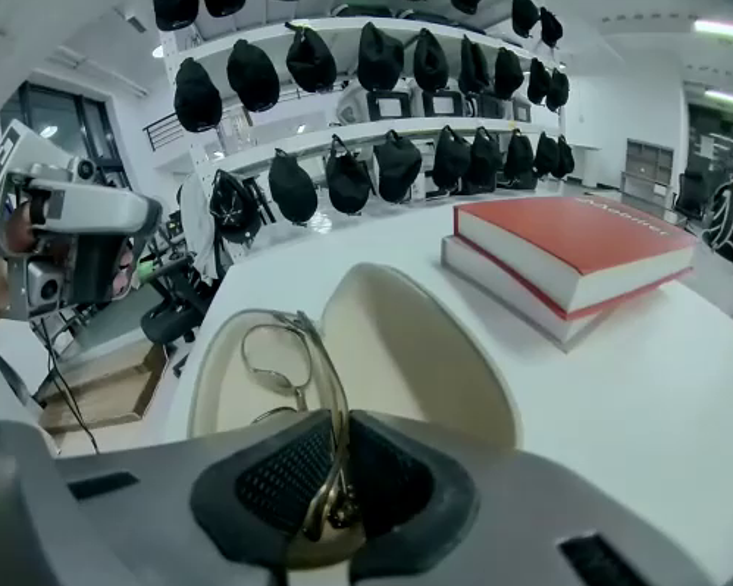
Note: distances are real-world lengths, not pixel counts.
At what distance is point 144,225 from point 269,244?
79.4cm

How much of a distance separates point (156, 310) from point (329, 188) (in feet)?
3.916

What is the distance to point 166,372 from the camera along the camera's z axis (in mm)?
1132

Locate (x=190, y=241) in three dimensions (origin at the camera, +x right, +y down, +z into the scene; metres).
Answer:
(-0.957, -0.288, 0.986)

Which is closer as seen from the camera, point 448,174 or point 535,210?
point 535,210

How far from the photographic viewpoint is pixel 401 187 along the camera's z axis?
0.797 meters

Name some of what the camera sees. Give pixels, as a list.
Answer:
- open glasses case [439,354]

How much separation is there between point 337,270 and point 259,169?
0.688 metres

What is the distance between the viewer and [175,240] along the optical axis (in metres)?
1.541

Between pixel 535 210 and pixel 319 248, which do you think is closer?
pixel 535 210

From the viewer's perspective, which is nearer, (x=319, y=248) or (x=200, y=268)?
(x=319, y=248)

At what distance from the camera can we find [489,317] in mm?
182

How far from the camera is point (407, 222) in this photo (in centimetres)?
45.1

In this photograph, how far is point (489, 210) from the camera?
20.3 centimetres

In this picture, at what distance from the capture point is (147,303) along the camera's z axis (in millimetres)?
1069

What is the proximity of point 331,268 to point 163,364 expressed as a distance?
169.4cm

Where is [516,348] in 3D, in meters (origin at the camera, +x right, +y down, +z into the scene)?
(0.113, 0.041, 0.149)

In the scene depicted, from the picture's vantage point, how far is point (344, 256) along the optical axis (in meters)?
0.350
